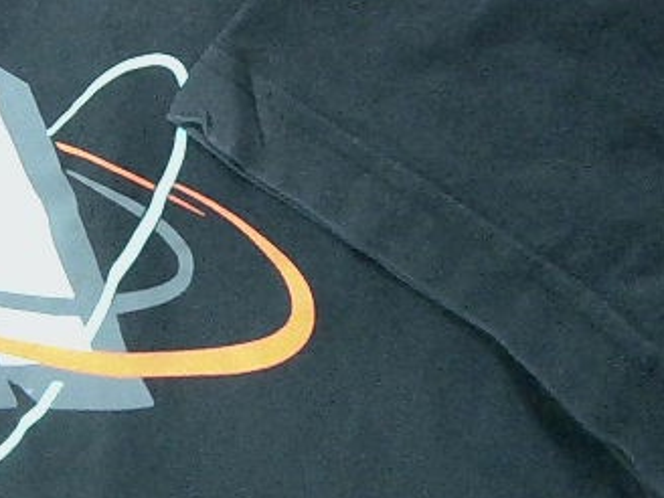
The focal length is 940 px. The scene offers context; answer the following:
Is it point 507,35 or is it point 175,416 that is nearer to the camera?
point 507,35

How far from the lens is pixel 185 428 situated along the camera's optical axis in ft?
0.877

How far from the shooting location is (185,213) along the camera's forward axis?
0.272 m

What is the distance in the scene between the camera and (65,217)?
28.5 centimetres

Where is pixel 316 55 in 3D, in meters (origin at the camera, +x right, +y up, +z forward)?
(-0.004, 0.053, 0.254)

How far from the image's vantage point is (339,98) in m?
0.251

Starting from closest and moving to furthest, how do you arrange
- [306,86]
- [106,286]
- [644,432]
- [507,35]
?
[644,432] → [507,35] → [306,86] → [106,286]

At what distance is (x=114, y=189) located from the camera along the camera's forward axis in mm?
279

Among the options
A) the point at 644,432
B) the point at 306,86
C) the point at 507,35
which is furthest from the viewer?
the point at 306,86

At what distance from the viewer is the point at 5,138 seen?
0.964ft

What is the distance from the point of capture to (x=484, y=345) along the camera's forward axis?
241 millimetres

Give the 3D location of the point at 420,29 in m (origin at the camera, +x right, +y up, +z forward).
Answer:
(0.023, 0.057, 0.242)

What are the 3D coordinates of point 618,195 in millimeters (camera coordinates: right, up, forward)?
(65, 12, 220)

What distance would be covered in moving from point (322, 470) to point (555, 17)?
130 millimetres

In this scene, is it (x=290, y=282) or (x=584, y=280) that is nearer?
(x=584, y=280)

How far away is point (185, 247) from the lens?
0.271 m

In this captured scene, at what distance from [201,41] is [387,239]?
0.272ft

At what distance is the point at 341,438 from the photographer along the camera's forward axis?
0.251m

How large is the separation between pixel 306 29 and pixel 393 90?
3.1 centimetres

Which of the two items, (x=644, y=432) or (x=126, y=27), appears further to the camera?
(x=126, y=27)

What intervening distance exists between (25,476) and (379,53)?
16.6cm

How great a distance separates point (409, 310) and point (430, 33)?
72 mm

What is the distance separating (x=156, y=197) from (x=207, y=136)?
26 mm
